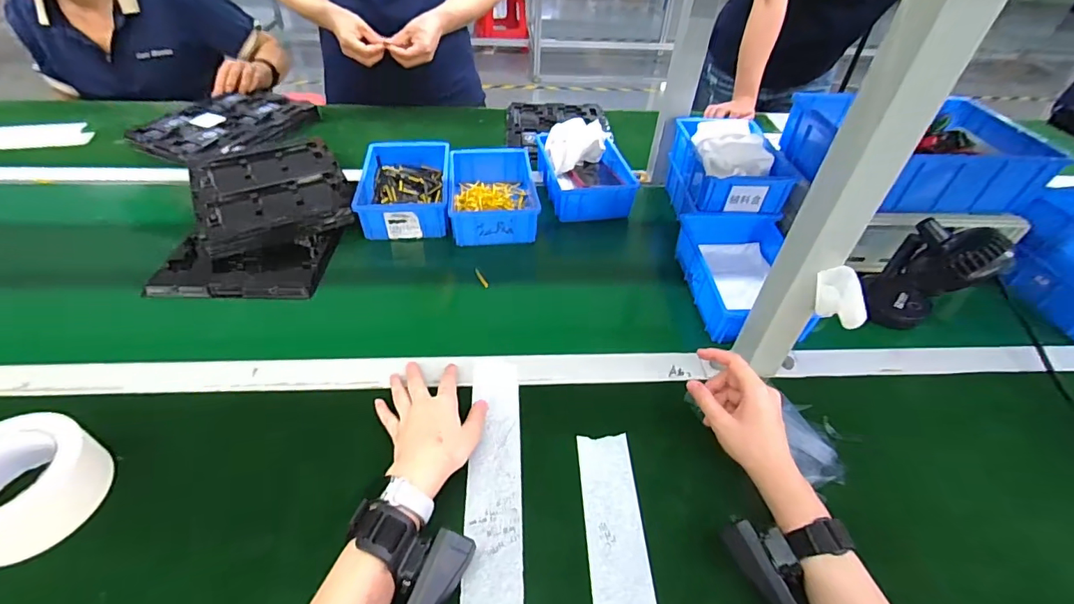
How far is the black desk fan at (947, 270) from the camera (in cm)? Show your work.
Opposite edges: (869, 319), (1003, 234)
Real span ≈ 23.0 cm
Apparent span = √((1003 − 869)² + (319 − 234)²) = 159 px
Focal length ≈ 480 px
Distance = focal length × real span ÷ apparent span = 480 × 23.0 ÷ 159 = 69.4 cm
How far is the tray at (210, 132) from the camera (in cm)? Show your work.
Opposite edges: (138, 148), (314, 105)
Real span ≈ 37.0 cm
Apparent span = √((314 − 138)² + (148 − 105)²) = 181 px
Distance = focal length × real span ÷ apparent span = 480 × 37.0 ÷ 181 = 98.1 cm
